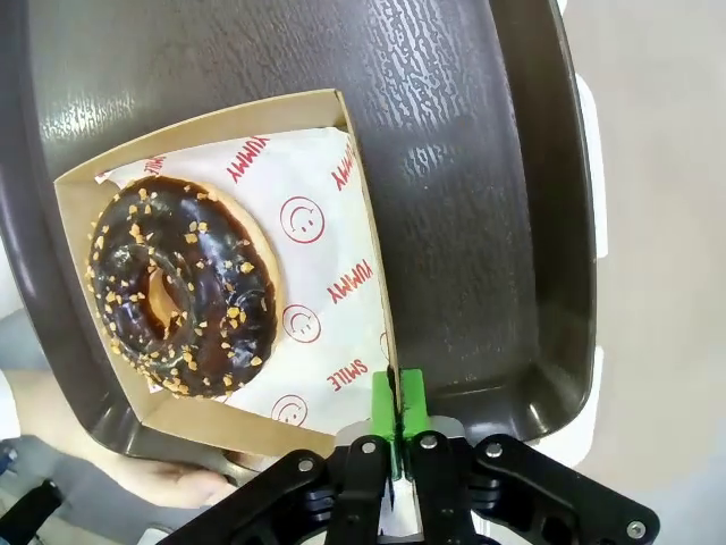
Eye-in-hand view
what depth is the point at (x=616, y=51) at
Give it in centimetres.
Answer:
32.0 cm.
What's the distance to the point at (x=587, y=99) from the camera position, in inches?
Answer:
13.3 in.
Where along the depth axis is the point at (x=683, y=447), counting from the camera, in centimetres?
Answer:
47.5 cm.
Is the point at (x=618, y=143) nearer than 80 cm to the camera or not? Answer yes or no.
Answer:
Yes.
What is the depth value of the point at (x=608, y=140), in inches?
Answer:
13.8 in.
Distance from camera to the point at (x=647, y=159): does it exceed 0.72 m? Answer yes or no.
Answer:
No.
